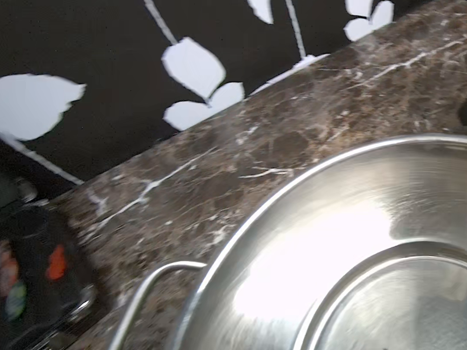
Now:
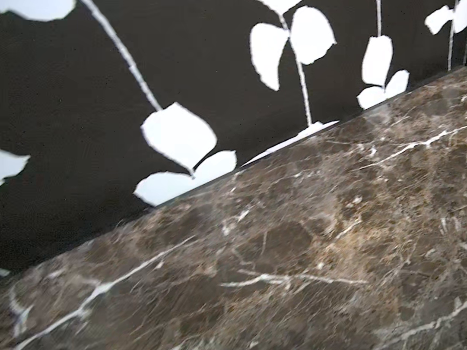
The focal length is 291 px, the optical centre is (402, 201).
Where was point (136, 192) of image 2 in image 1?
[166, 117]
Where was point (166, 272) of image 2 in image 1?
[198, 171]
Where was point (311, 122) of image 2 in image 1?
[304, 55]
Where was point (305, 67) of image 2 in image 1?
[293, 1]
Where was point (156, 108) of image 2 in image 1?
[171, 41]
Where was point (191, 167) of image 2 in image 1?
[206, 97]
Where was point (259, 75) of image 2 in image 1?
[253, 9]
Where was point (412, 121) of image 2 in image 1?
[395, 47]
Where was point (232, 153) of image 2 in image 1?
[239, 85]
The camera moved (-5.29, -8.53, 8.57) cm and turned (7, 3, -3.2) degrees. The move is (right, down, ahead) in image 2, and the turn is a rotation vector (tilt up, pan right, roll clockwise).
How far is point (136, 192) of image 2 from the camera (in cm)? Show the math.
Same point in image 1: (166, 117)
Lens distortion: small, but non-square pixels can throw off triangulation
Estimated depth ≈ 41.4 cm
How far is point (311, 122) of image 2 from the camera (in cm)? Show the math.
Same point in image 1: (304, 55)
Lens distortion: small, but non-square pixels can throw off triangulation
Estimated depth ≈ 55.2 cm
